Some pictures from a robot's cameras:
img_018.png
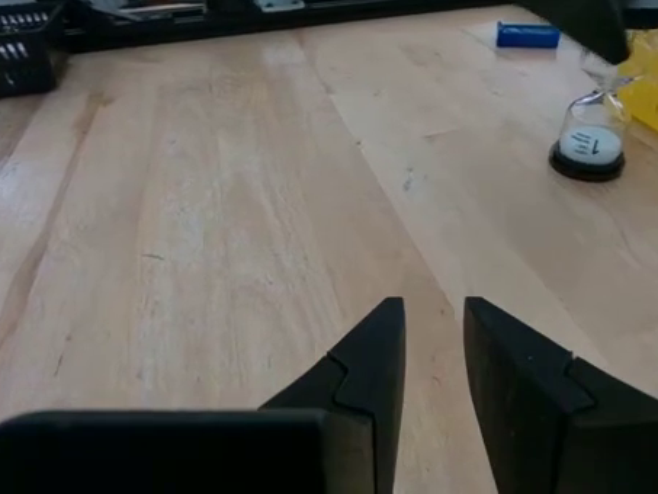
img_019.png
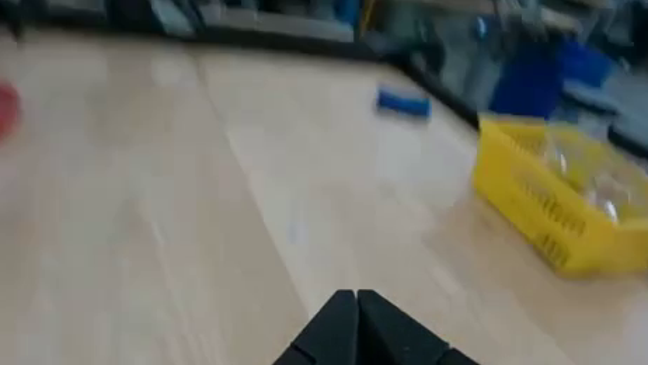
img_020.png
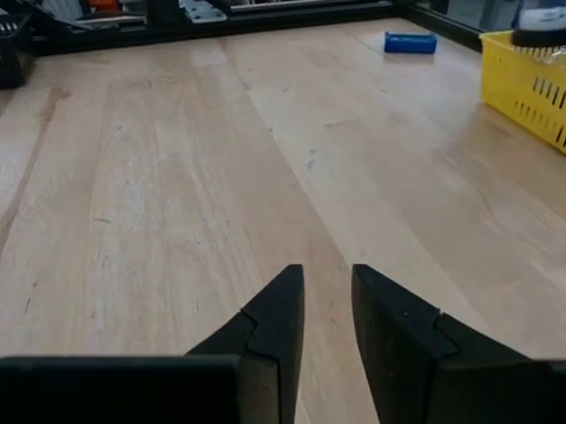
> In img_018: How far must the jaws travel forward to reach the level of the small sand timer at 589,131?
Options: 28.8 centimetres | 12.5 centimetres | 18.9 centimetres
18.9 centimetres
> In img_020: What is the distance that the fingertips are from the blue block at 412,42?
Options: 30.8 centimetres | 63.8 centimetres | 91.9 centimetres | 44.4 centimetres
44.4 centimetres
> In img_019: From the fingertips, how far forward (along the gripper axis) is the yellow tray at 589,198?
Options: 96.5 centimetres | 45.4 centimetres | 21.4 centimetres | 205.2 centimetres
21.4 centimetres
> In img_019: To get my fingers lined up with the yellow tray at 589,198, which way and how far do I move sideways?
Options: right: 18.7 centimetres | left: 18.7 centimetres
right: 18.7 centimetres
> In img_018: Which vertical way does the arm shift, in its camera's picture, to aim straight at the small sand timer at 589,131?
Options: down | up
up
